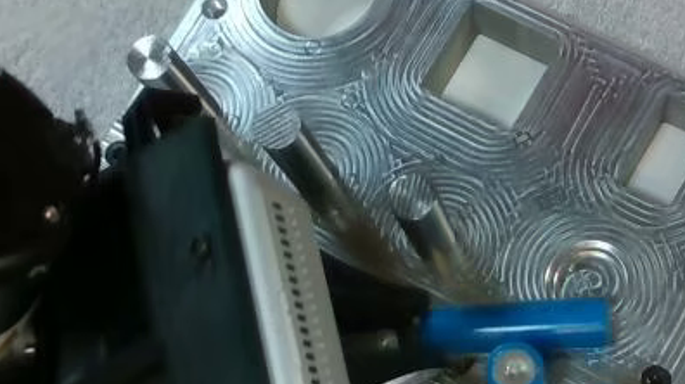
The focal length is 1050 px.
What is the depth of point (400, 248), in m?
0.388
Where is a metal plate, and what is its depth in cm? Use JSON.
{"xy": [545, 211], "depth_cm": 38.3}
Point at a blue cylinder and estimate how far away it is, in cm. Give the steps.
Location: (545, 324)
Edges: (421, 333), (609, 321)
Size in the image = √((609 − 421)² + (333 − 321)²) = 188 px
Physical size ≈ 6.3 cm
Depth = focal length × physical size ÷ size in the image = 1050 × 6.3 ÷ 188 = 35.2 cm
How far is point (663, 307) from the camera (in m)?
0.369
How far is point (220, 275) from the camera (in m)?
0.232
